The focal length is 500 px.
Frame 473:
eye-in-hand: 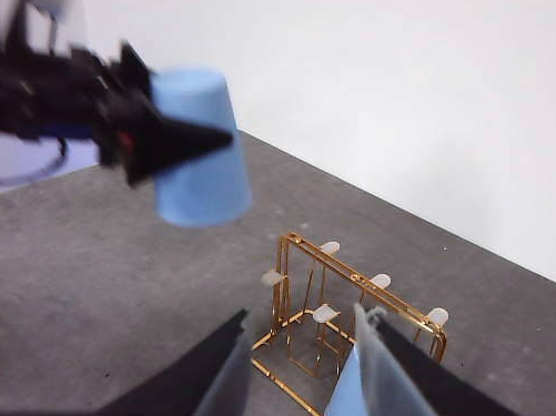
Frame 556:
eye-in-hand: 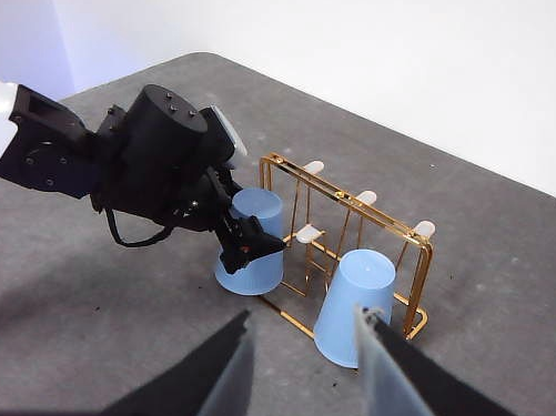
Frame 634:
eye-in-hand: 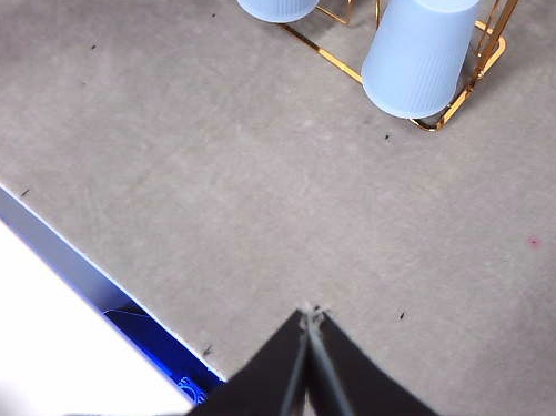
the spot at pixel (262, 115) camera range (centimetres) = 47.3
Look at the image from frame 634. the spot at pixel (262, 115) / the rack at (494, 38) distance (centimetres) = 21.0
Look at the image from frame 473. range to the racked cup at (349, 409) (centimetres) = 48.7
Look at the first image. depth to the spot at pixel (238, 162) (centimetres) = 42.6
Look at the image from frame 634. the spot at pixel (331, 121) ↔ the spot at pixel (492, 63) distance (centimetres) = 16.6
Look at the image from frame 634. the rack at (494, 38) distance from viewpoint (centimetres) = 40.6
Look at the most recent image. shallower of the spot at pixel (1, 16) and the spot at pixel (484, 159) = spot at pixel (484, 159)
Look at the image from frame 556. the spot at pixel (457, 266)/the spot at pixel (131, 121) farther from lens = spot at pixel (457, 266)
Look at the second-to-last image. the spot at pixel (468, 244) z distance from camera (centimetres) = 71.2
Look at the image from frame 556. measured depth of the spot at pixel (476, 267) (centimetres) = 67.7
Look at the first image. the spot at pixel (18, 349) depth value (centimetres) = 63.7
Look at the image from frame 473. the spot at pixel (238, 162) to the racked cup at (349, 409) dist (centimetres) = 26.7
